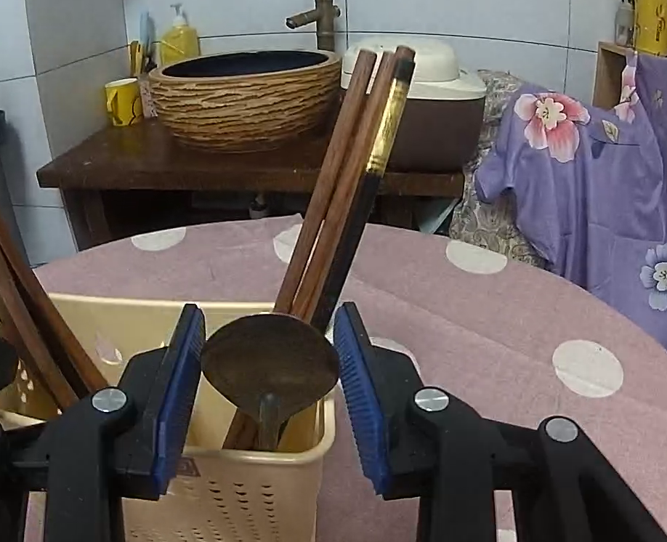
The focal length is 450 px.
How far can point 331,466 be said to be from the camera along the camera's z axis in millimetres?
278

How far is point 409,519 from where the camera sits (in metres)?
0.24

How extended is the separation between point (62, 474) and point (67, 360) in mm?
132

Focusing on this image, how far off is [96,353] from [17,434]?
0.429ft

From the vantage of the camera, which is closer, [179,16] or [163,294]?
[163,294]

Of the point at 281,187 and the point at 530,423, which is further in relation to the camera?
the point at 281,187

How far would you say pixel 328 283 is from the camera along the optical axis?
0.523 feet

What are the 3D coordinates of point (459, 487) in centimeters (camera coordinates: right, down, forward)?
(2.0, 3.4, 6.2)

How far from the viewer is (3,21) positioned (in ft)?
1.95

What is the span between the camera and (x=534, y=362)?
34.9 centimetres

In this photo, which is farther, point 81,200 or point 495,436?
point 81,200

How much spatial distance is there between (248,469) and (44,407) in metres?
0.11

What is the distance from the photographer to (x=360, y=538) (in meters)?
0.23

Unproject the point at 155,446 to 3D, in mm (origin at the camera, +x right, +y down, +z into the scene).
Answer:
(-30, 32, 70)

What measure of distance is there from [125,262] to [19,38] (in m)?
0.59

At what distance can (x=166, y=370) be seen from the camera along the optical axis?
0.295ft

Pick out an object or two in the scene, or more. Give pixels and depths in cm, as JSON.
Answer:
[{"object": "round table", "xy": [524, 357], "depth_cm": 35.3}, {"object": "dark wooden spoon", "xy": [269, 360], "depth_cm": 11.3}, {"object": "holder", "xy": [227, 502], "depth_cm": 14.1}]

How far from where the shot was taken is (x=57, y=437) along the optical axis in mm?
64
